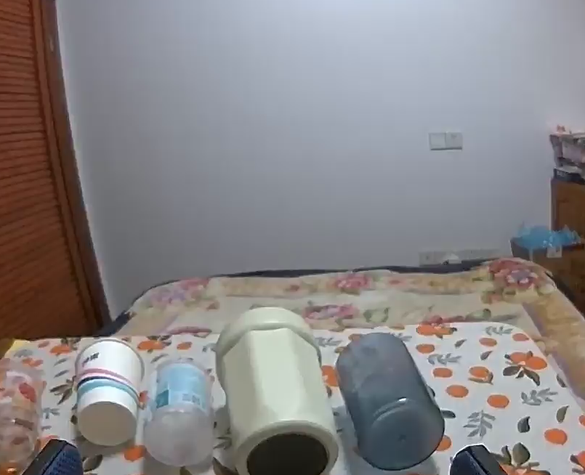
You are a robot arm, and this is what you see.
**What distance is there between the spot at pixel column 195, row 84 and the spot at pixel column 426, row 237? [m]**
About 1.44 m

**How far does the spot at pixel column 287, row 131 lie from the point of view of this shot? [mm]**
About 2240 mm

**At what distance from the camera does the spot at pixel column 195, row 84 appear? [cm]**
About 222 cm

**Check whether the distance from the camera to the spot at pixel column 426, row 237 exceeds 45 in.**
Yes

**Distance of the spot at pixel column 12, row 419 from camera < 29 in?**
Yes

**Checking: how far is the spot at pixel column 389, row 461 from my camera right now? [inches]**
About 11 in

